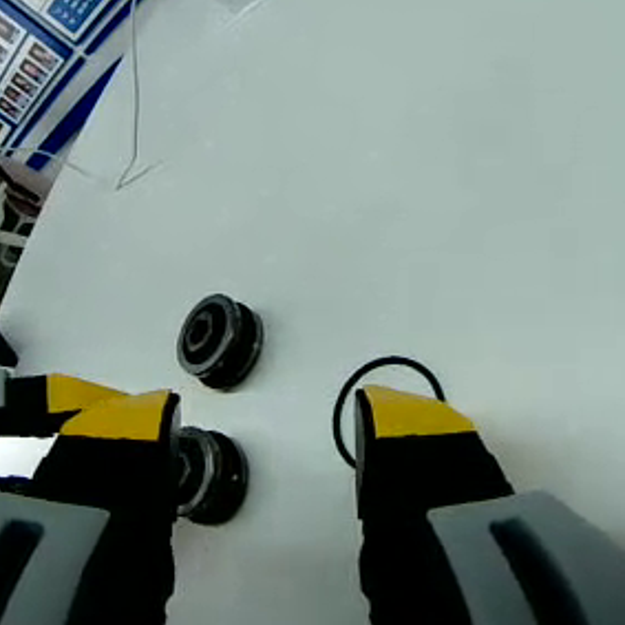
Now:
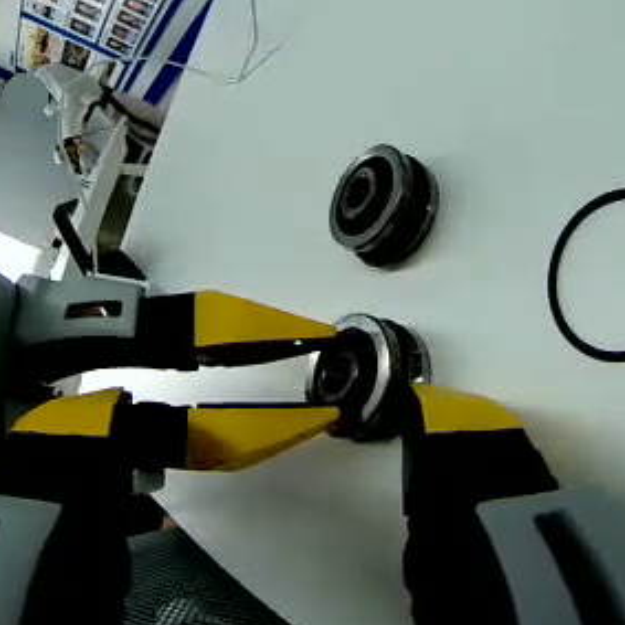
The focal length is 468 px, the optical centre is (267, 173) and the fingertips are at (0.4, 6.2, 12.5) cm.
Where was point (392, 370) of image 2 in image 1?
[215, 472]
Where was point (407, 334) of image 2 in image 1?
[230, 444]
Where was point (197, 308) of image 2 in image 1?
[50, 387]
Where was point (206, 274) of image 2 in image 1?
[69, 364]
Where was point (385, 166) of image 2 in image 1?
[221, 313]
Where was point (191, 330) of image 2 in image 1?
[46, 403]
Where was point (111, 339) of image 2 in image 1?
out of view
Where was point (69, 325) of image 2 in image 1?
out of view
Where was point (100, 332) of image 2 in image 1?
out of view
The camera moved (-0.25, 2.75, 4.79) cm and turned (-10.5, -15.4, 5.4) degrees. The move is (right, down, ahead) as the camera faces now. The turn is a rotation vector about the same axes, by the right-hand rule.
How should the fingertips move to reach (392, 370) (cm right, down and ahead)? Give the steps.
Match in image 1: (215, 472)
Lens distortion: too large to triangulate
Estimated depth ~ 12.6 cm
Right of the camera ~ 3.7 cm
Down from the camera ~ 5.8 cm
From the fingertips = (right, down, depth) - fingertips = (3.7, 5.8, 12.6) - (0.4, 6.2, 12.5) = (3.3, -0.4, 0.1) cm
If I closed now, would that point be between the fingertips? maybe
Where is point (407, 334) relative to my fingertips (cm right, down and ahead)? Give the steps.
Match in image 1: (230, 444)
Lens distortion: too large to triangulate
Estimated depth ~ 13.9 cm
Right of the camera ~ 4.5 cm
Down from the camera ~ 5.2 cm
From the fingertips = (right, down, depth) - fingertips = (4.5, 5.2, 13.9) - (0.4, 6.2, 12.5) = (4.1, -1.0, 1.4) cm
If I closed now, would that point be between the fingertips? maybe
